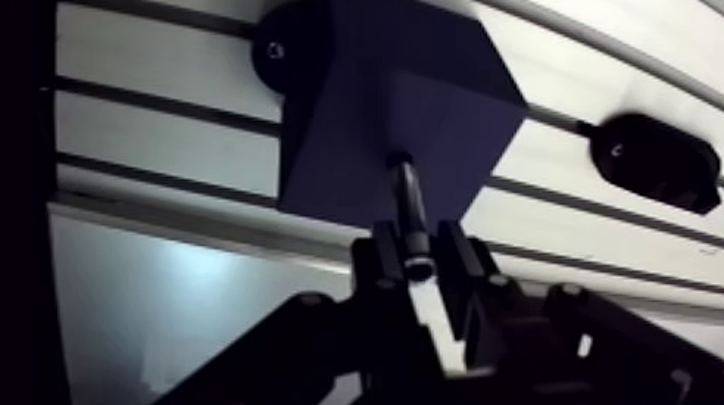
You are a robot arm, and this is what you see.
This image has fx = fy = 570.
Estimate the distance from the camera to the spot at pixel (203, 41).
It's about 242mm away.

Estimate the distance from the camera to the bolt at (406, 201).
It's about 189mm away.

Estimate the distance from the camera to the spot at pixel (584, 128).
It's about 301mm away.

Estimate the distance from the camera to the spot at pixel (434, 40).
It's about 209mm away.

